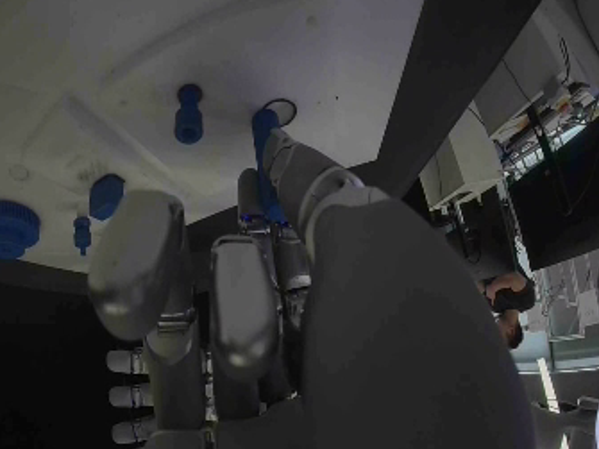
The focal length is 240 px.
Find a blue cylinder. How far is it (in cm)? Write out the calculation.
Pixel: (188, 118)
Edge pixels: (188, 84), (188, 144)
Span in the image = 144 - 84 = 60 px
Actual span: about 2.4 cm
Distance from the camera = focal length * actual span / span in the image = 240 * 2.4 / 60 = 9.6 cm
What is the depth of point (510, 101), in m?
0.76
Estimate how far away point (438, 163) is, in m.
1.45
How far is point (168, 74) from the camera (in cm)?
8.0
